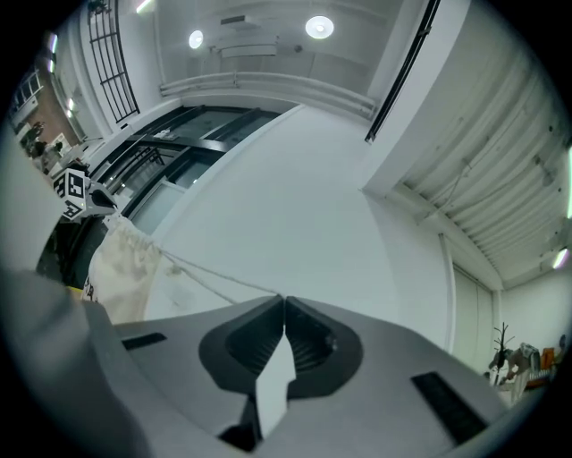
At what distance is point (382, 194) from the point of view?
1006mm

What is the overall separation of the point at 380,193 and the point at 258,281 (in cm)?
115.5

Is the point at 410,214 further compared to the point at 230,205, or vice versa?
the point at 410,214

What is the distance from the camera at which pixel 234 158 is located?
1.007 meters

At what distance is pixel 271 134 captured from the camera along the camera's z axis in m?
1.293

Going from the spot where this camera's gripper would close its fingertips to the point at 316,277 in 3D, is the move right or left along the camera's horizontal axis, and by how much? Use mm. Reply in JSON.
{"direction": "right", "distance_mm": 155}

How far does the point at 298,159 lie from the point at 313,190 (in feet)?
1.272

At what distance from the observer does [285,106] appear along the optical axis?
2372mm

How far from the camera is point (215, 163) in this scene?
0.937 metres

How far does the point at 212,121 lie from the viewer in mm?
2392

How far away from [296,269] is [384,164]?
0.954 meters

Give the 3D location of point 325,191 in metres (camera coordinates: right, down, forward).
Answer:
(0.282, -0.279, 0.962)

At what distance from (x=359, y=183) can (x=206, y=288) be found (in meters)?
1.345

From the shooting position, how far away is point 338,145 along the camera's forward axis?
140.4 centimetres

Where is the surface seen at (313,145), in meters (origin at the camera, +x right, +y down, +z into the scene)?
(0.273, -0.899, 1.296)

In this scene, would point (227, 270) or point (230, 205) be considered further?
point (230, 205)

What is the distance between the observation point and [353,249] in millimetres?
768

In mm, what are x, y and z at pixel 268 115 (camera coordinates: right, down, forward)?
(-443, -2632, 2572)

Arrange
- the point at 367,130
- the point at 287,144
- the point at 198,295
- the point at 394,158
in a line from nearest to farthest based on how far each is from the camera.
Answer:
1. the point at 198,295
2. the point at 394,158
3. the point at 287,144
4. the point at 367,130

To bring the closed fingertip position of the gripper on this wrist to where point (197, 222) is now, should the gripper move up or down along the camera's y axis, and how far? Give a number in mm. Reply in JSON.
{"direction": "up", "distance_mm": 95}

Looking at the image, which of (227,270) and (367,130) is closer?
(227,270)

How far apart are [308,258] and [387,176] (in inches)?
34.58

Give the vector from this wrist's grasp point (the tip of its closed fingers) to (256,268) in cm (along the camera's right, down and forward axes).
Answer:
(-14.3, 14.0, 53.2)

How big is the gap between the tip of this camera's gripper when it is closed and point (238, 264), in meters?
0.591

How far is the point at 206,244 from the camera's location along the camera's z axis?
2.138 ft

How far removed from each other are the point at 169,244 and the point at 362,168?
1.641m

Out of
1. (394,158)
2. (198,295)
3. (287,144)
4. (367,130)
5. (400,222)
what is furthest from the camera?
(367,130)
